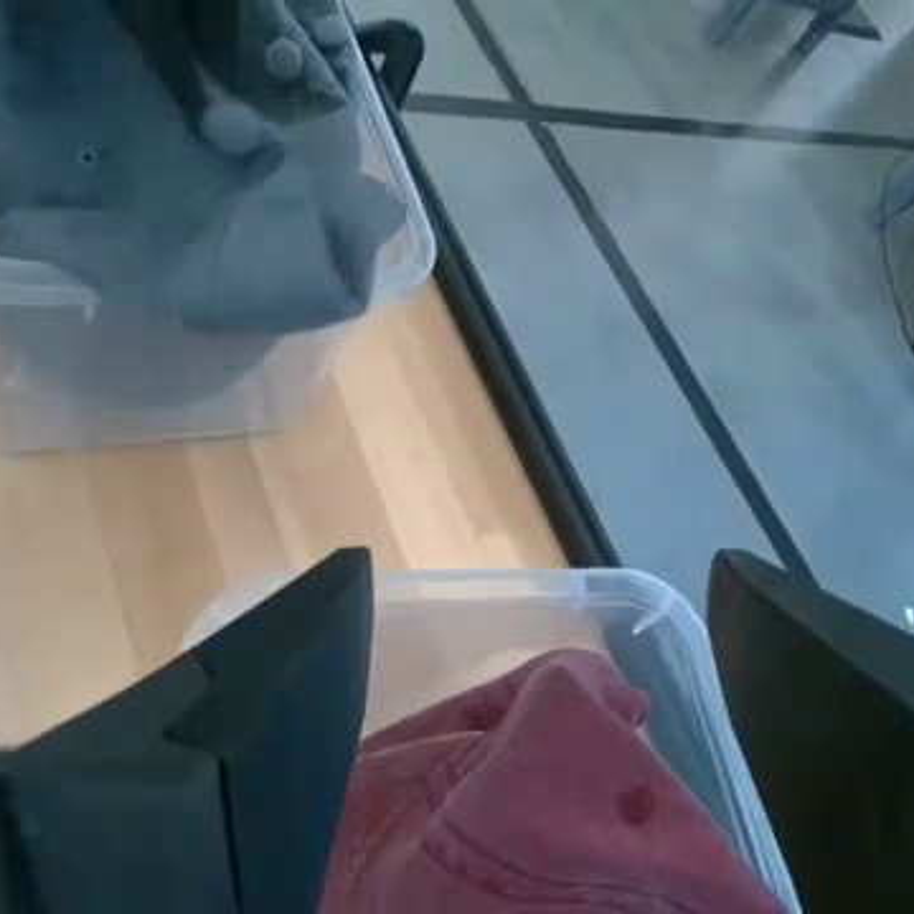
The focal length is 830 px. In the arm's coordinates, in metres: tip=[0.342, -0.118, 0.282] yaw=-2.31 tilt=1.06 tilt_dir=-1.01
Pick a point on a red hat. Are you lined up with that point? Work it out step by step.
Red hat: at (544, 788)
Where the gripper would land if it went straight down: (178, 903)
Offset right in the picture: about 0.060 m
Offset up in the picture: about 0.006 m
Picture right, in the arm's axes = (cos(yaw), sin(yaw)) = (cos(-2.31), sin(-2.31)) = (-0.674, -0.739)
Picture up, in the arm's axes = (-sin(yaw), cos(yaw)) = (0.739, -0.674)
Move = offset right * picture right + offset up * picture up = 0.060 * (-0.674, -0.739) + 0.006 * (0.739, -0.674) = (-0.036, -0.048) m
Goal = tip + move = (0.342, -0.118) + (-0.036, -0.048) = (0.306, -0.166) m
Distance to move = sqrt((-0.036)^2 + (-0.048)^2) = 0.060 m
Lined up (within 0.02 m)? 0.060 >= 0.02, so no
